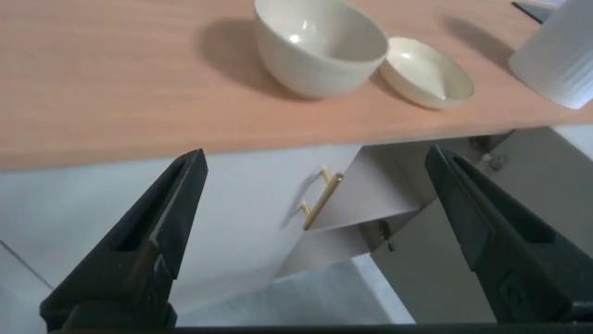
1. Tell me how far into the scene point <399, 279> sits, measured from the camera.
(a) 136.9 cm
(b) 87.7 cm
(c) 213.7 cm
(b)
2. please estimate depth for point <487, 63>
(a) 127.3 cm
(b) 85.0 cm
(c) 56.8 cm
(c)
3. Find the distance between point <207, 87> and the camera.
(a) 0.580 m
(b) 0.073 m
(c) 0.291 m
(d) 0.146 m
(c)
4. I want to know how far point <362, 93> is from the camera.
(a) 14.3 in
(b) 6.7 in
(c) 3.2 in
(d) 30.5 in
(a)
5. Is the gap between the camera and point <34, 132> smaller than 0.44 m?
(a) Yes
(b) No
(a)
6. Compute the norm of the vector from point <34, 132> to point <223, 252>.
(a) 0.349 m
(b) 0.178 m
(a)
